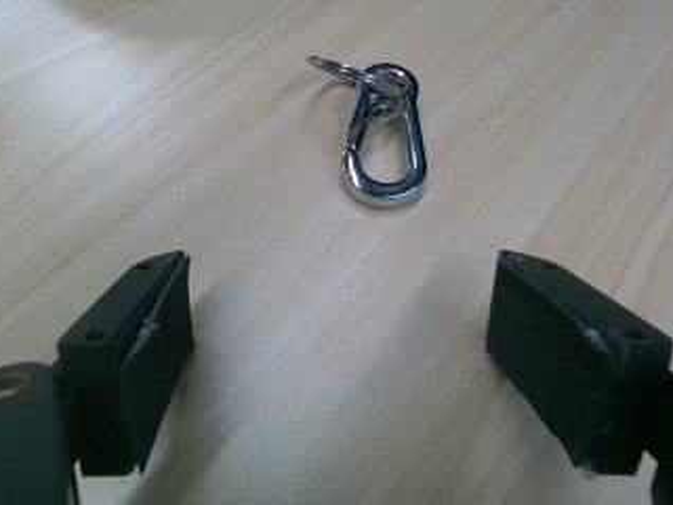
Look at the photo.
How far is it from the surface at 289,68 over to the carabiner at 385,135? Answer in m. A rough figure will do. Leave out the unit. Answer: 0.04
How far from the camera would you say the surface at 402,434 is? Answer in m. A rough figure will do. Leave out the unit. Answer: 0.10
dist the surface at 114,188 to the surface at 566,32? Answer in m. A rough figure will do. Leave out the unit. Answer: 0.17
